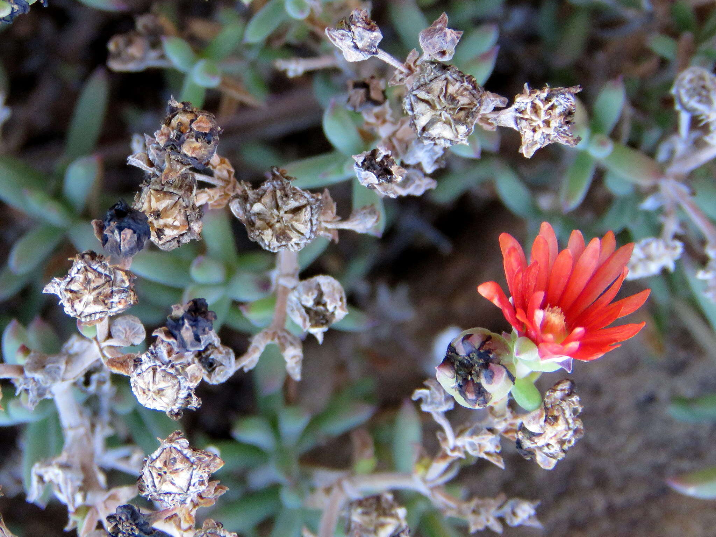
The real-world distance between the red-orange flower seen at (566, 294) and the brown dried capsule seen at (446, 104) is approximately 2.9 cm.
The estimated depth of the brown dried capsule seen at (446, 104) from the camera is 11.1 cm.
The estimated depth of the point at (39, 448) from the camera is 14.4 cm.
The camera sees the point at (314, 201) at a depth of 11.7 cm.
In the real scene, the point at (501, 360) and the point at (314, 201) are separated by 3.0 cm, point to point.
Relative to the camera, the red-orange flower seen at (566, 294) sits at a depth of 12.0 cm.
